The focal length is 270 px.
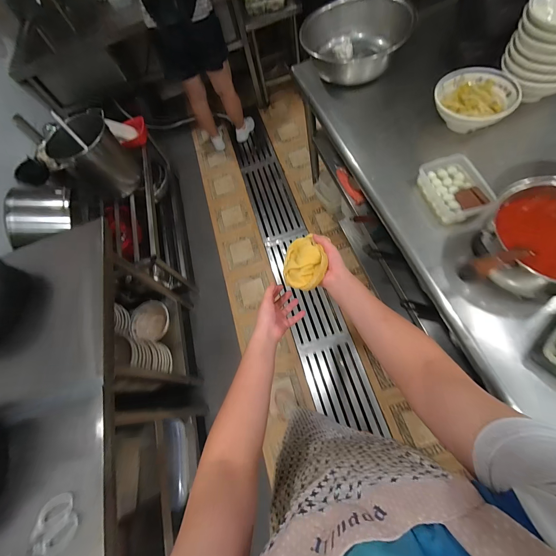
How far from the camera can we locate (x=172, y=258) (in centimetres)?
175.7

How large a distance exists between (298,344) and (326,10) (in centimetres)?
143.2

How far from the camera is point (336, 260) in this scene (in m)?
0.537

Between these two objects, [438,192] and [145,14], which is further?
[145,14]

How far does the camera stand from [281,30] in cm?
183.5

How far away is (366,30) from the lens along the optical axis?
1010 millimetres

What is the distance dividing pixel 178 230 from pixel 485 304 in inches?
68.00

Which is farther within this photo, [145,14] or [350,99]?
[145,14]

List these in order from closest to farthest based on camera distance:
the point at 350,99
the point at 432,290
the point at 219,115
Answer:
1. the point at 432,290
2. the point at 350,99
3. the point at 219,115

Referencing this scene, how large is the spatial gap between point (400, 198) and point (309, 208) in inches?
40.25

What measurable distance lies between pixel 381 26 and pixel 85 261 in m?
1.384

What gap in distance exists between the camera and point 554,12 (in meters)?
0.723

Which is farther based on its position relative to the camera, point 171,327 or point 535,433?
point 171,327

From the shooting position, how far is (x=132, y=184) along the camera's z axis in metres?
1.521

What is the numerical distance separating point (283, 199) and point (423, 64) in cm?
104.3

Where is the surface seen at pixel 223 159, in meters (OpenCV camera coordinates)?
(-0.442, -0.962, 2.184)

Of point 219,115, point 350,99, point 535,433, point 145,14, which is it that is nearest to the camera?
point 535,433

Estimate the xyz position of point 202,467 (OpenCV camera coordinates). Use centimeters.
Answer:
(-10.2, 25.5, 36.4)

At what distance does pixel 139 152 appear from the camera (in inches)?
61.39

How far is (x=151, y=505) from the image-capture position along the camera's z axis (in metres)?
0.931

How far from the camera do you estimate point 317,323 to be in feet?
4.864

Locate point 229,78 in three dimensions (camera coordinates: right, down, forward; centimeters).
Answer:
(-31.2, -127.3, 172.0)

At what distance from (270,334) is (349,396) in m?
1.039
